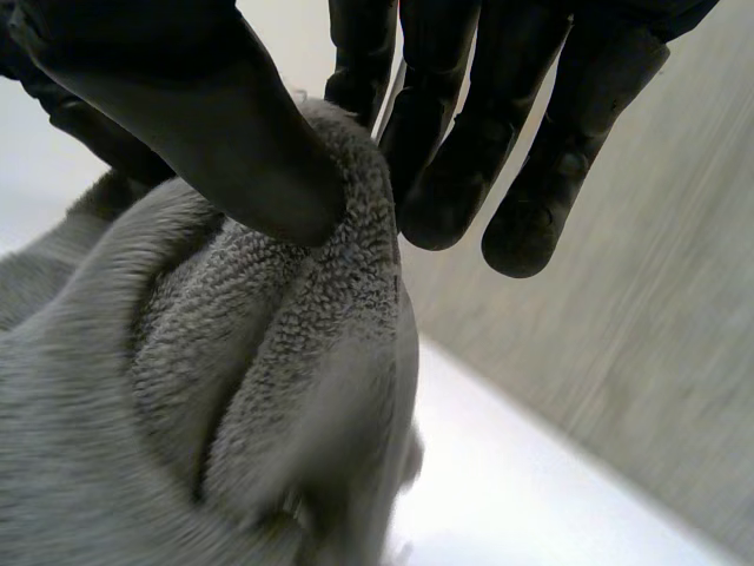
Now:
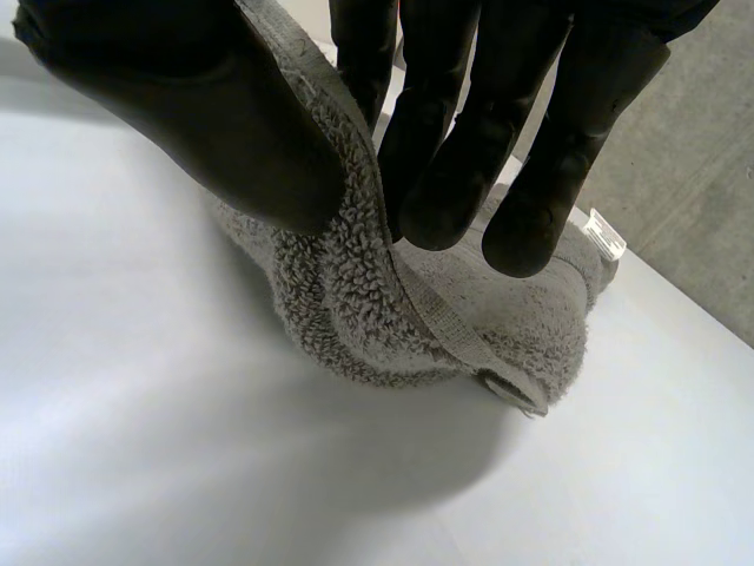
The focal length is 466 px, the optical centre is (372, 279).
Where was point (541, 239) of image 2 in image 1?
on the gripper
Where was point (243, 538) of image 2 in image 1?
out of view
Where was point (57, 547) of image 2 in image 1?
out of view
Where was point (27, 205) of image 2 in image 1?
out of view
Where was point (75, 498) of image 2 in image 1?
out of view
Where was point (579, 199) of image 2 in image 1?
[505, 392]
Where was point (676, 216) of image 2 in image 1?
[588, 404]
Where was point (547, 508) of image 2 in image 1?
out of view
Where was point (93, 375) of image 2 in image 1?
out of view
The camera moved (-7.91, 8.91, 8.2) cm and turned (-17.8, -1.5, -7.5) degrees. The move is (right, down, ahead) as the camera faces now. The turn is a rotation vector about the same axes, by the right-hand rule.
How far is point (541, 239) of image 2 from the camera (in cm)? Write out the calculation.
Same point in image 1: it moves with the camera, so can't triangulate
Estimated depth ≈ 11.2 cm
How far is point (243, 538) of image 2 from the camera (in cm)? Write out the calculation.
Same point in image 1: out of view, so can't triangulate
Estimated depth ≈ 14.6 cm
